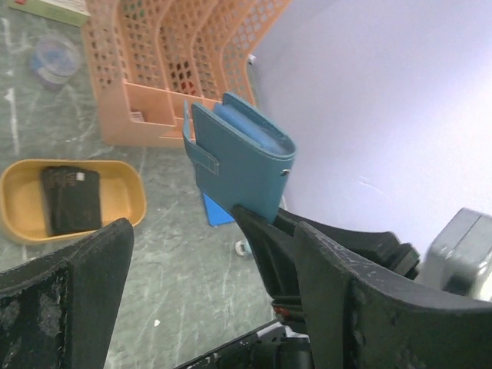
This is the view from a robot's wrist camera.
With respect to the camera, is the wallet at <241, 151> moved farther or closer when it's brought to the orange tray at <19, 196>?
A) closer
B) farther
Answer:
B
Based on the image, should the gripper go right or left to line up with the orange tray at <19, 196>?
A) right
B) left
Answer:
B
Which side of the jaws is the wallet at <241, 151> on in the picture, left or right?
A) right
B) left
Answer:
A
